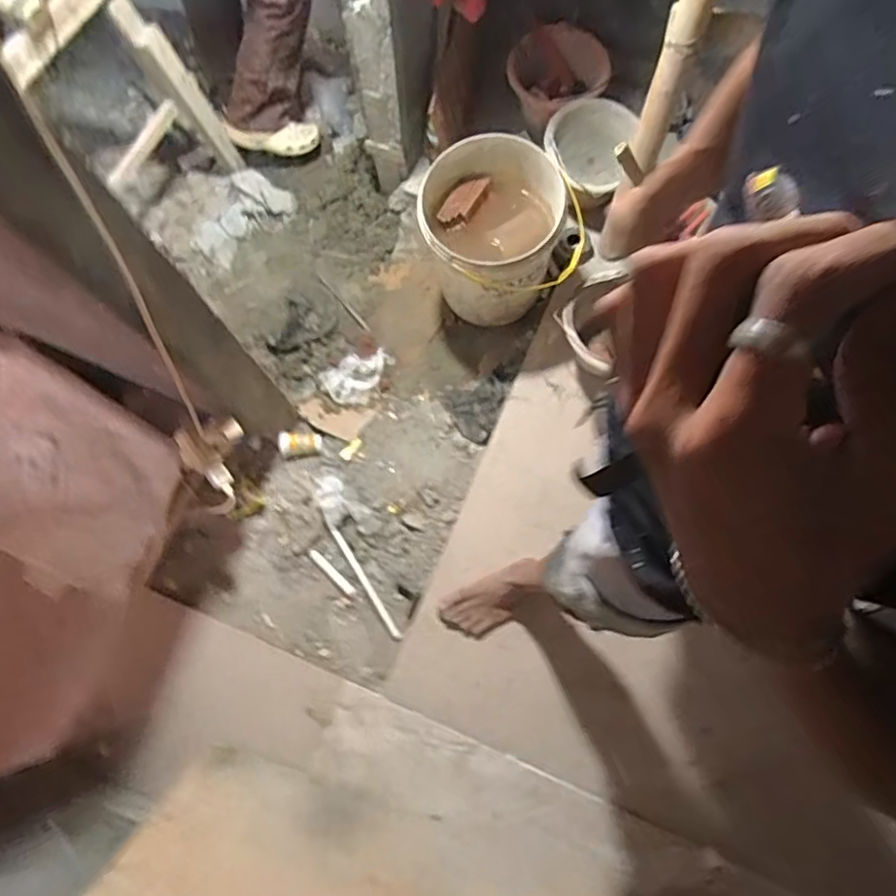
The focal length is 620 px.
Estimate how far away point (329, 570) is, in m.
1.445
